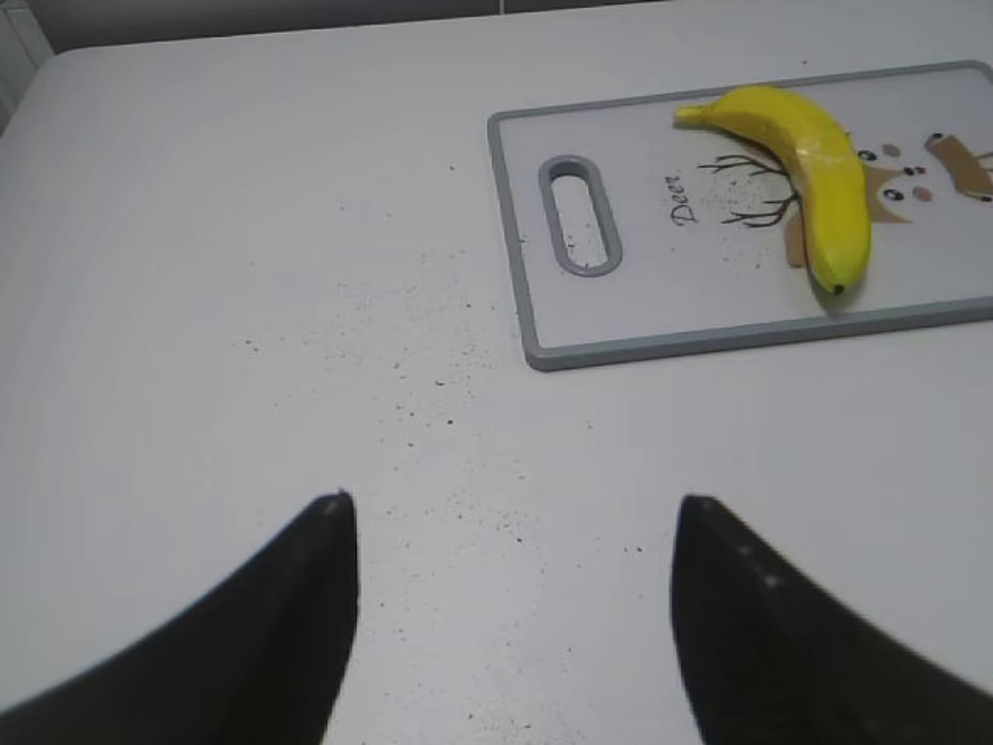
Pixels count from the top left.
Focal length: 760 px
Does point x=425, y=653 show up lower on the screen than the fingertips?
Yes.
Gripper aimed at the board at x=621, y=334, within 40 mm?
no
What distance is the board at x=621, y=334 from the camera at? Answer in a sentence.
The camera is 417 mm from the board at x=621, y=334.
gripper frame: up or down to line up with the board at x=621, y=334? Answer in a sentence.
In the gripper's own frame, the vertical direction toward the board at x=621, y=334 is down.
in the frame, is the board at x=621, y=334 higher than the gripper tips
Yes.
